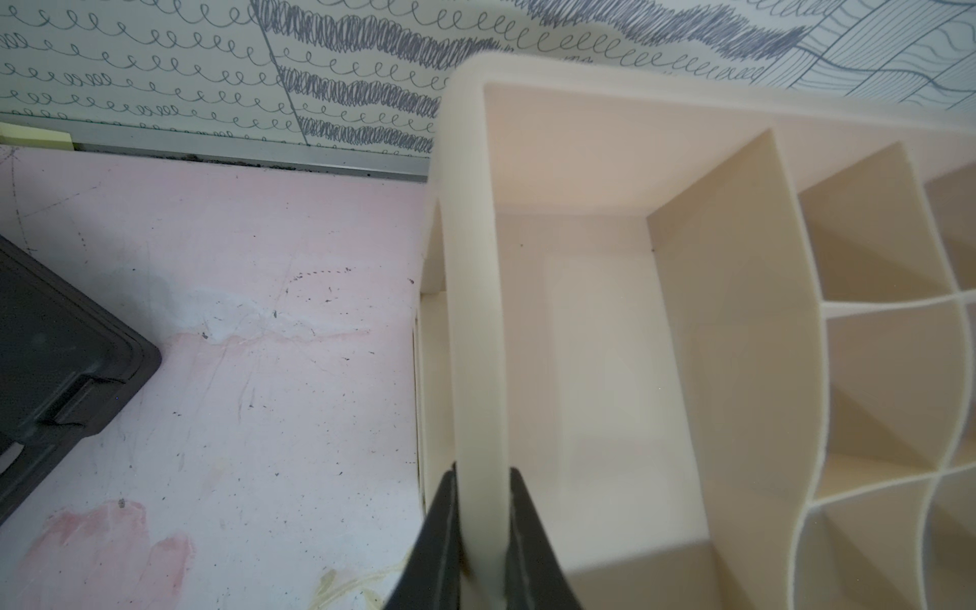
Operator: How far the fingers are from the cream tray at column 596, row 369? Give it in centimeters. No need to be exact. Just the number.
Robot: 5
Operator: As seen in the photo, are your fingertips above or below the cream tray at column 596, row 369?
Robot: below
